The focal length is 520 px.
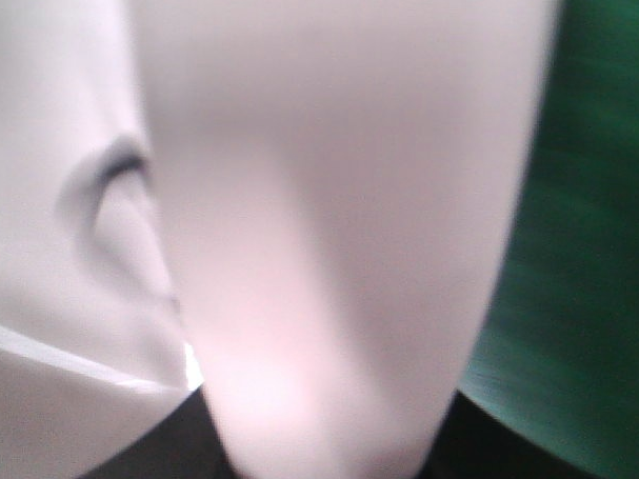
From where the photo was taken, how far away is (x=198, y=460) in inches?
2.61

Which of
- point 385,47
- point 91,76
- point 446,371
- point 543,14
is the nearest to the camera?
point 385,47

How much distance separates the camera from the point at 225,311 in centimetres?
6.6

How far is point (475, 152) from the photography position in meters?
0.07

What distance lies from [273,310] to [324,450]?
23mm

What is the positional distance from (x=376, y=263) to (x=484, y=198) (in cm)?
1.9

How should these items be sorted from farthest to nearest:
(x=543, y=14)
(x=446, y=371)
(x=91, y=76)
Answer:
(x=91, y=76) → (x=543, y=14) → (x=446, y=371)

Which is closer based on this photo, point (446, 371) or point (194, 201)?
point (194, 201)

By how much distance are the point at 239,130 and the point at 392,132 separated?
0.057 feet

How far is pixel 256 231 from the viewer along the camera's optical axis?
62mm

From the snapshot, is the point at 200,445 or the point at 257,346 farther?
the point at 257,346

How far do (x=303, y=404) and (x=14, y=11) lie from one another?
6.64 inches

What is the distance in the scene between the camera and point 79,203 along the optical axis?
7.55 inches

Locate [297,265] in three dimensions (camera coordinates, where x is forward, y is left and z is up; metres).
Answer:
(0.063, 0.003, -0.003)

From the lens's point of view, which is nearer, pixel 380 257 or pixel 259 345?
pixel 380 257

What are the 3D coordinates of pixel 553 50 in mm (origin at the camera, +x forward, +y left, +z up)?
(152, -68, 55)

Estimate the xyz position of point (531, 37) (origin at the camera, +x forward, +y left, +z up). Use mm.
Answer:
(141, -57, 55)

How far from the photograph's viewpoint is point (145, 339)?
206mm

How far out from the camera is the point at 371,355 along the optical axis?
107 mm

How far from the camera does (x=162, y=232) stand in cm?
7.3

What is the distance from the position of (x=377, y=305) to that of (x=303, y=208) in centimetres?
1.6

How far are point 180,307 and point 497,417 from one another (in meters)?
0.15

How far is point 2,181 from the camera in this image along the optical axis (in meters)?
0.19
